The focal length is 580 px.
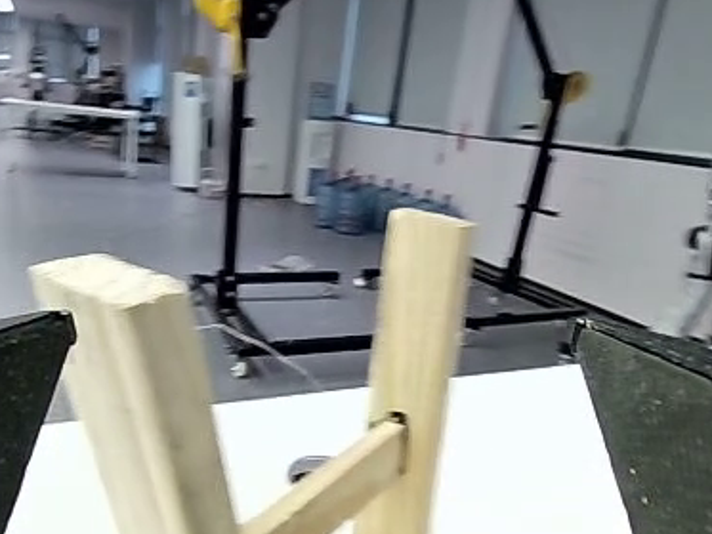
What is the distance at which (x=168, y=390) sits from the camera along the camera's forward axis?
0.118 meters

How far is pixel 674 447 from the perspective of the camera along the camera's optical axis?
0.073 m

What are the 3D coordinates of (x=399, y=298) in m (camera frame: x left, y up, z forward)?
(-0.016, -0.012, 0.217)

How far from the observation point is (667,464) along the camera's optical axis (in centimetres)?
7.4

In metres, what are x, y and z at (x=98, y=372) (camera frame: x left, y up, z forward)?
(0.052, -0.021, 0.115)

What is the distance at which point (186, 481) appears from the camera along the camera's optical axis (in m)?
0.126

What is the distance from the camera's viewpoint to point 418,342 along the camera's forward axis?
0.214 meters

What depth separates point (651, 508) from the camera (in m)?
0.077

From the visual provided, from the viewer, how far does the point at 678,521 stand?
0.071 m

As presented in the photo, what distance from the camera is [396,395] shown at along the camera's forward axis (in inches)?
8.71

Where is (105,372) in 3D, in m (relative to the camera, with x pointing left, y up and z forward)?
(0.050, -0.021, 0.114)

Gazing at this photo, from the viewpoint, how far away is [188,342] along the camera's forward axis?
0.119 meters
